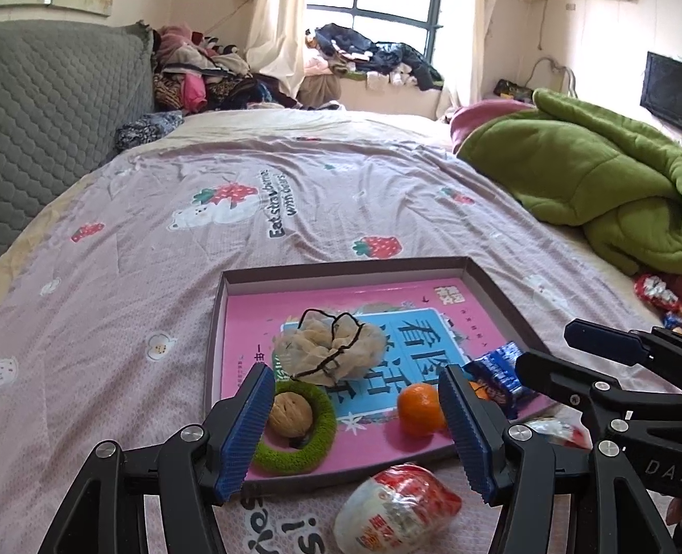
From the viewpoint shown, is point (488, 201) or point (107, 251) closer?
point (107, 251)

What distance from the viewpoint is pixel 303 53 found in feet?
6.744

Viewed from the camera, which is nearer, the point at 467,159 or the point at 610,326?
the point at 610,326

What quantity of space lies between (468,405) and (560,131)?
768mm

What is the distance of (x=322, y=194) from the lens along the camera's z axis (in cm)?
56.2

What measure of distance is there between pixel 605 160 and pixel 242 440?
767 millimetres

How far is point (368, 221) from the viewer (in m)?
0.499

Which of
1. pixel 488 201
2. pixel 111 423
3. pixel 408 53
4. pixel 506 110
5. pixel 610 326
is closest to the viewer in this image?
pixel 111 423

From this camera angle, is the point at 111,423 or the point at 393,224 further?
the point at 393,224

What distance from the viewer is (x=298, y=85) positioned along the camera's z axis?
6.803 feet

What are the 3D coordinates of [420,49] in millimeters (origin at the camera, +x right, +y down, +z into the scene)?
(816, -2488, 2762)

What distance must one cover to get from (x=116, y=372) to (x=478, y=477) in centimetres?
29.4

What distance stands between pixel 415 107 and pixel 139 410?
9.983 feet

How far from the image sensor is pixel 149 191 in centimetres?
53.7

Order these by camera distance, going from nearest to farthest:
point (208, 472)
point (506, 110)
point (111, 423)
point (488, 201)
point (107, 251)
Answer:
point (208, 472) < point (111, 423) < point (107, 251) < point (488, 201) < point (506, 110)

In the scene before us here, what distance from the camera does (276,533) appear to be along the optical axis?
0.154 metres

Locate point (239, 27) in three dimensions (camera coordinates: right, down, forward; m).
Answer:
(-0.812, -1.923, 1.811)

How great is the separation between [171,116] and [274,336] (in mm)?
1334

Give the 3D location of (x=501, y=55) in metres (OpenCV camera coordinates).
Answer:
(1.503, -2.170, 2.251)

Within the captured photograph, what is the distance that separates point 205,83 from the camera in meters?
1.458

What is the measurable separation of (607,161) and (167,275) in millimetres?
823

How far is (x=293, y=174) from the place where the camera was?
613 mm

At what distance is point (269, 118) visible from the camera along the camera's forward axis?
122.6 cm
